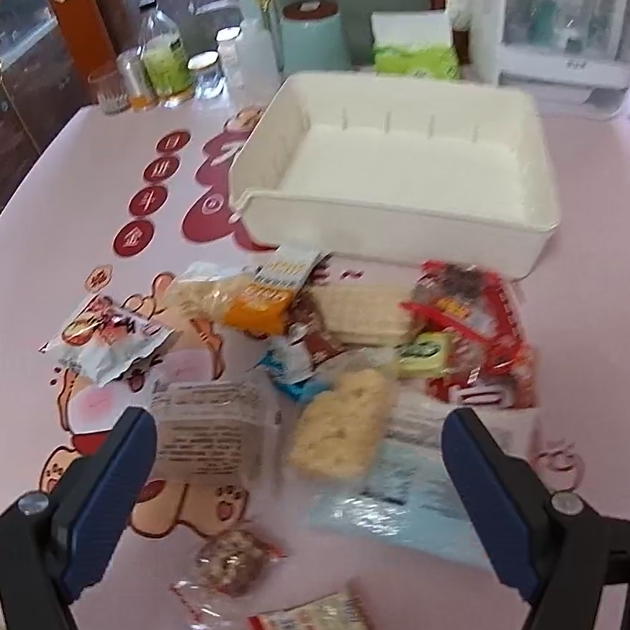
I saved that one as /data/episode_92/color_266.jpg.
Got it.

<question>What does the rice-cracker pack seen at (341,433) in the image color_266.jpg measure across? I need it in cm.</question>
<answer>about 6.1 centimeters</answer>
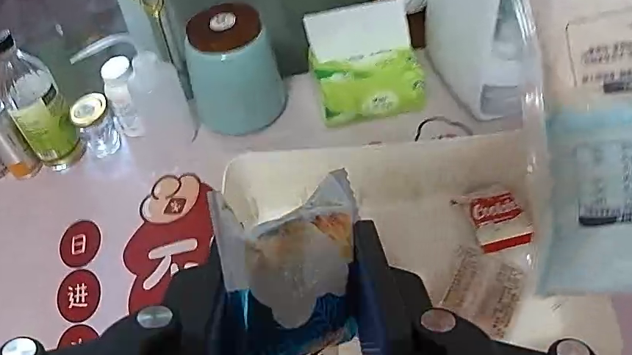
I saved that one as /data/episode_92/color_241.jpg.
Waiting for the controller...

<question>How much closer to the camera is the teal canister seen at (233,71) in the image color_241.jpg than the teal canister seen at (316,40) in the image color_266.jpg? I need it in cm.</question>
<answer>9.2 centimeters</answer>
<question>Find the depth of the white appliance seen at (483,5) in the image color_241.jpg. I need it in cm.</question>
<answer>about 41.0 centimeters</answer>
